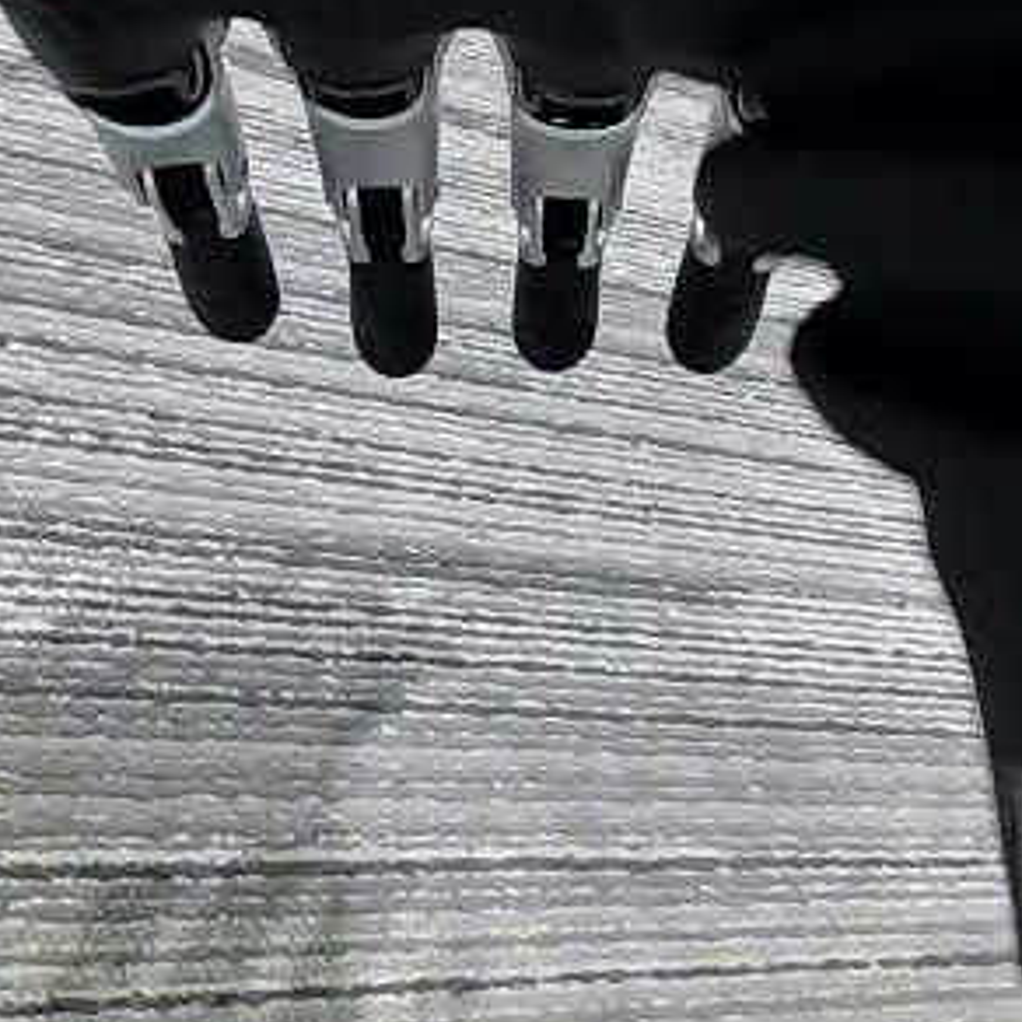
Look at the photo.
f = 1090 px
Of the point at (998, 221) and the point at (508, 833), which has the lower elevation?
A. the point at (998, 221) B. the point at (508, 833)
B
